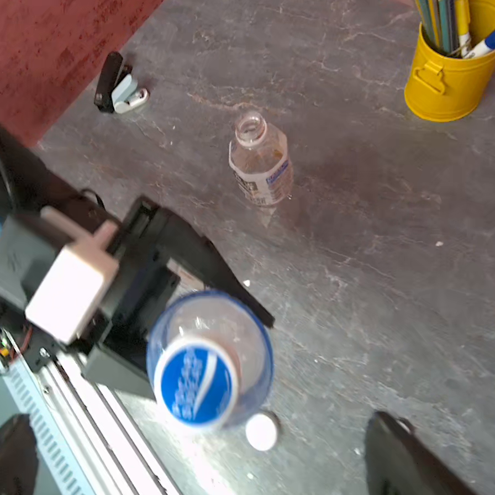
Operator: What's the distance from my viewpoint to the pencil cup? Roughly is fine.
Robot: About 440 mm from the camera.
Operator: Please report the distance between the lens and the blue-and-white cap. Roughly is fine.
Robot: About 121 mm.
Operator: Do you know how wide the blue-and-white cap is? Roughly is fine.
Robot: Looks like 28 mm.
Operator: Please compute the straight-line distance between the pencil cup @ (x=446, y=83) and the blue-and-white cap @ (x=195, y=382). Roughly is fine.
Robot: Roughly 481 mm in a straight line.
